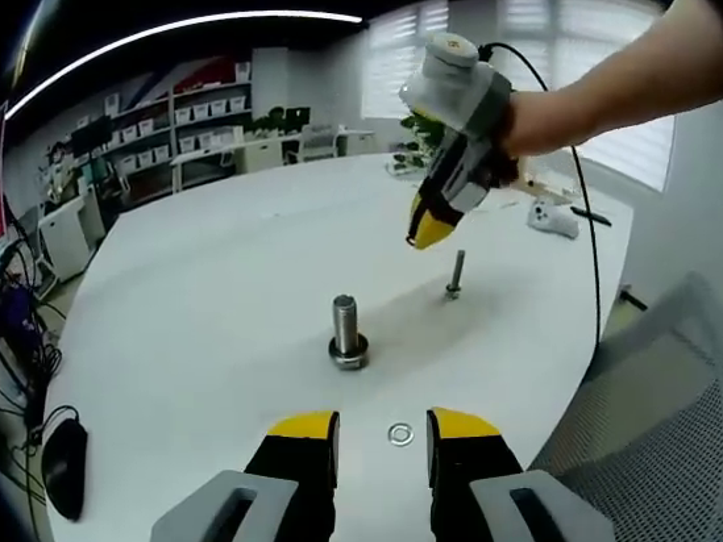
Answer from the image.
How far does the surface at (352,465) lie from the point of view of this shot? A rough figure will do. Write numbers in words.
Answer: one hundred sixty-five millimetres
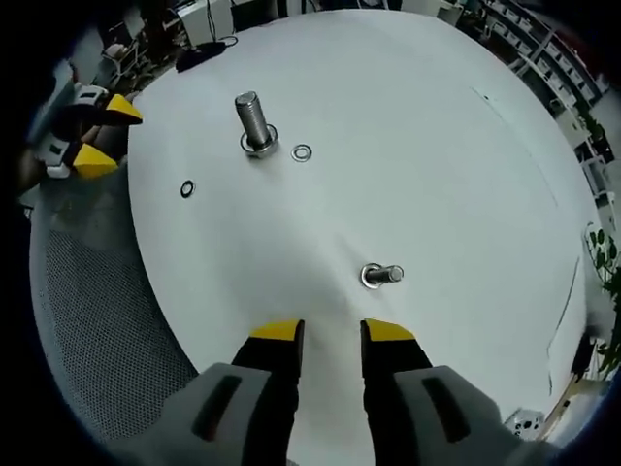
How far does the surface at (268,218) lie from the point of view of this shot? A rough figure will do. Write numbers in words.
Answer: one hundred seventy-one millimetres
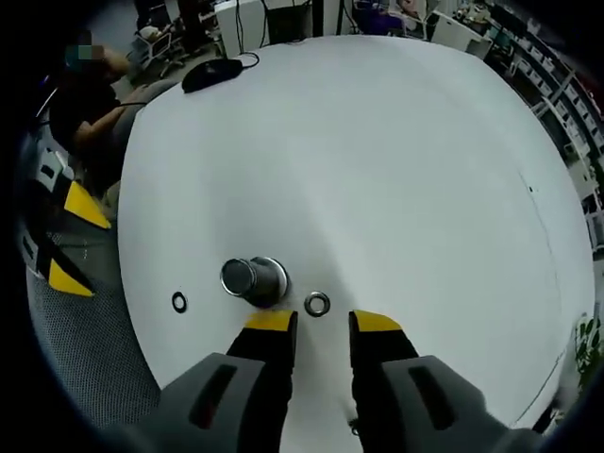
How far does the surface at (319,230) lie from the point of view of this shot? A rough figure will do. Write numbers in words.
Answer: one hundred sixty-three millimetres
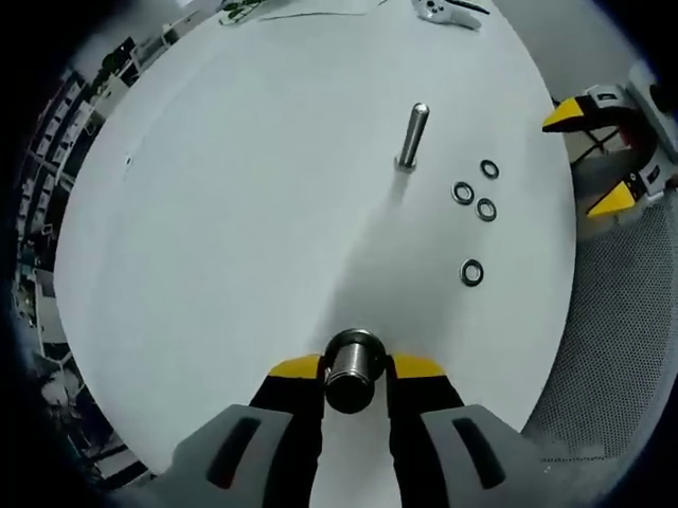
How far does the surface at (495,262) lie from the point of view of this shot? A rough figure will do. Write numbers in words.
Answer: one hundred forty-six millimetres
